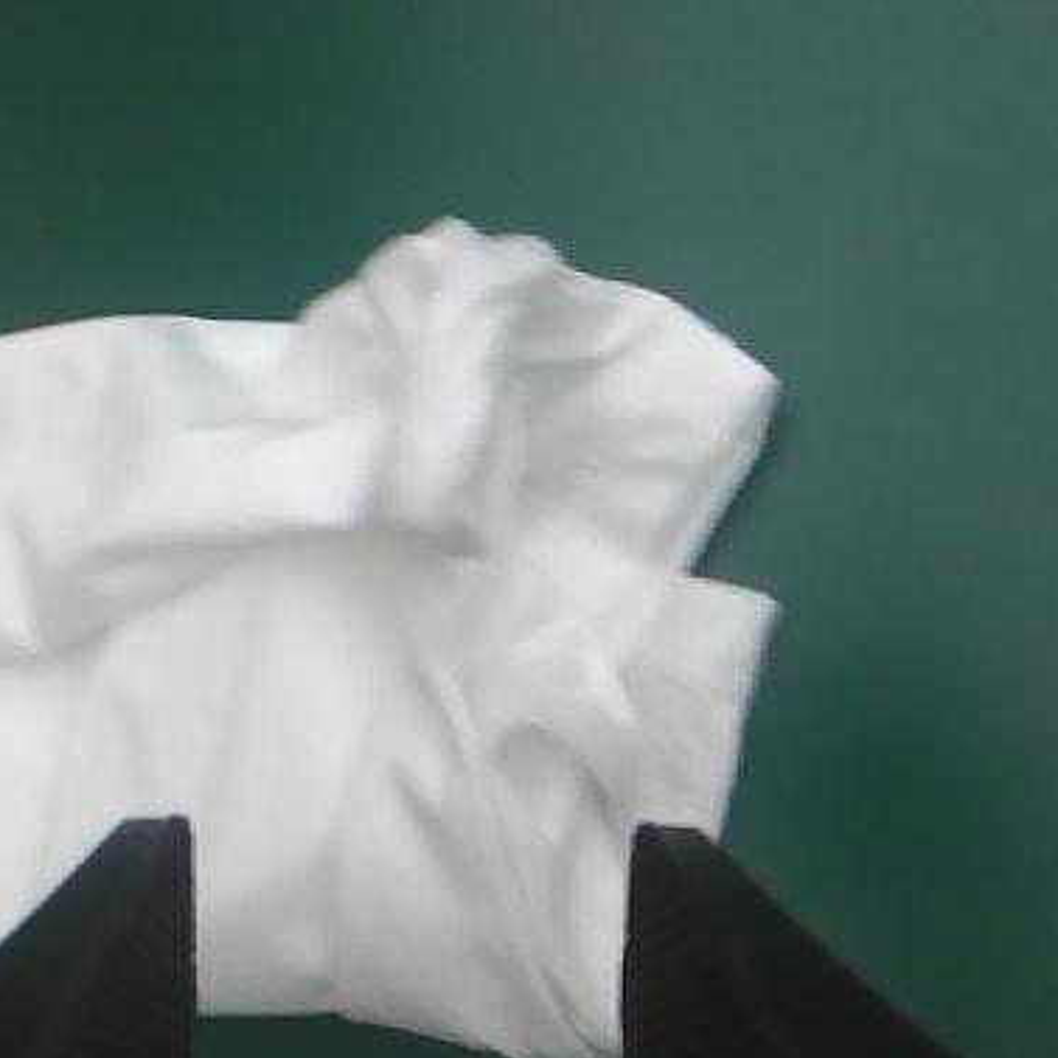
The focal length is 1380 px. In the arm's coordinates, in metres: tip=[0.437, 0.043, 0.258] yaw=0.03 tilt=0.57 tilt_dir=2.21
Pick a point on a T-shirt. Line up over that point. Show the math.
T-shirt: at (57, 593)
Where the gripper would land: (681, 792)
Offset right in the image ≈ -0.148 m
Offset up in the image ≈ 0.040 m
Image right, in the arm's axes = (cos(yaw), sin(yaw)) = (cos(0.03), sin(0.03)) = (1.000, 0.030)
Image up, in the arm's axes = (-sin(yaw), cos(yaw)) = (-0.030, 1.000)
Move = offset right × image right + offset up × image up = -0.148 × (1.000, 0.030) + 0.040 × (-0.030, 1.000) = (-0.149, 0.036) m
Goal = tip + move = (0.437, 0.043) + (-0.149, 0.036) = (0.288, 0.079) m
Distance to move = √((-0.149)² + 0.036²) = 0.153 m
Lined up before moving (within 0.02 m)? 0.153 ≥ 0.02, so no
